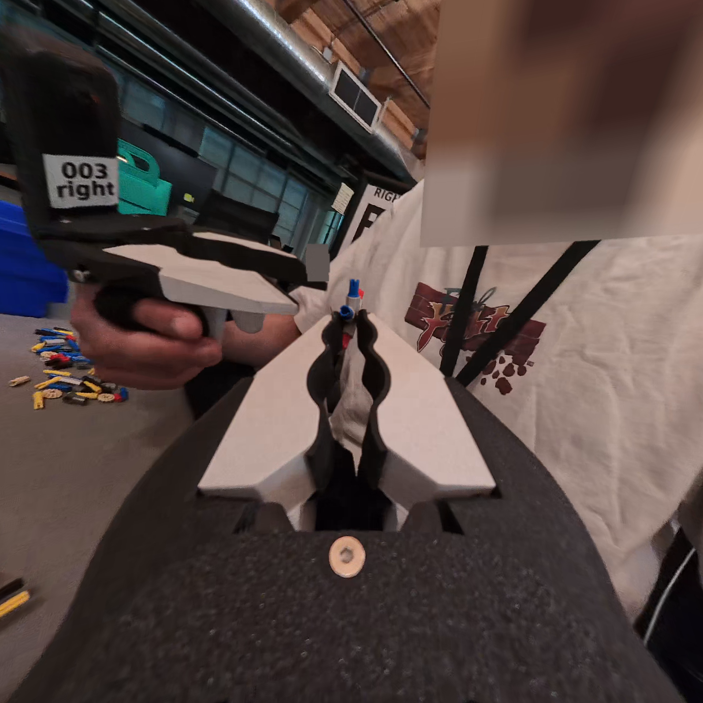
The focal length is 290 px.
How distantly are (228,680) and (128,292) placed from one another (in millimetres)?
174

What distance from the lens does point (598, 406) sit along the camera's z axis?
22.1cm

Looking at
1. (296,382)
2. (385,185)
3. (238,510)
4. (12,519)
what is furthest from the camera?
(385,185)

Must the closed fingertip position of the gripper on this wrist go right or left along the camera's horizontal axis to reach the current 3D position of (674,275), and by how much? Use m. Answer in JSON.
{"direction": "right", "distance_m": 0.237}

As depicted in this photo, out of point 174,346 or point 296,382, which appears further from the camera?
point 174,346

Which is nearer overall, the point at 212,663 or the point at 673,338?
the point at 212,663

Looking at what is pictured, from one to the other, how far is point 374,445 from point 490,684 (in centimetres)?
4.5

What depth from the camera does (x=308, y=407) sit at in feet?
0.276

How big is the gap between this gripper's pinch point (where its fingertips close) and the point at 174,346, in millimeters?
106

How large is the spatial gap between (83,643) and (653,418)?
0.976ft

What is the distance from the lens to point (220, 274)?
0.464 ft

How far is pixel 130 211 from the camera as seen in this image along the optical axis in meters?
1.091

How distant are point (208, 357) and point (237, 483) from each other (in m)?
0.119

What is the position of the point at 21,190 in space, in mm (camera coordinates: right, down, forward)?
(-187, -91, 168)

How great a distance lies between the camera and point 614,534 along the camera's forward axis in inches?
8.12

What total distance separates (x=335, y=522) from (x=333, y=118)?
15.102 feet

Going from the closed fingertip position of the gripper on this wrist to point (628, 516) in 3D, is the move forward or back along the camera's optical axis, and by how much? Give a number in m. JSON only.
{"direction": "forward", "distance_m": 0.053}

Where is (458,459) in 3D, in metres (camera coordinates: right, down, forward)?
(0.026, 0.026, 0.071)

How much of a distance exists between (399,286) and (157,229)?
0.255 m

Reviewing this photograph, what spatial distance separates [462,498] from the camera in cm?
6.3

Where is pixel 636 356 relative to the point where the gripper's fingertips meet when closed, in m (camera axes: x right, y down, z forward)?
(0.209, 0.018, 0.064)

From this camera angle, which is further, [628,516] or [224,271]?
[628,516]

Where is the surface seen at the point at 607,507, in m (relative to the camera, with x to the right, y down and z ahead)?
(0.181, 0.111, 0.209)

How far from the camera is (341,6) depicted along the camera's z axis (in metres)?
3.024

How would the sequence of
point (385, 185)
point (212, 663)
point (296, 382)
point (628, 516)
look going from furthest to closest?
1. point (385, 185)
2. point (628, 516)
3. point (296, 382)
4. point (212, 663)

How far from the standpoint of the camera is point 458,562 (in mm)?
49

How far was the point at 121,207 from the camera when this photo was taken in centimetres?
107.1
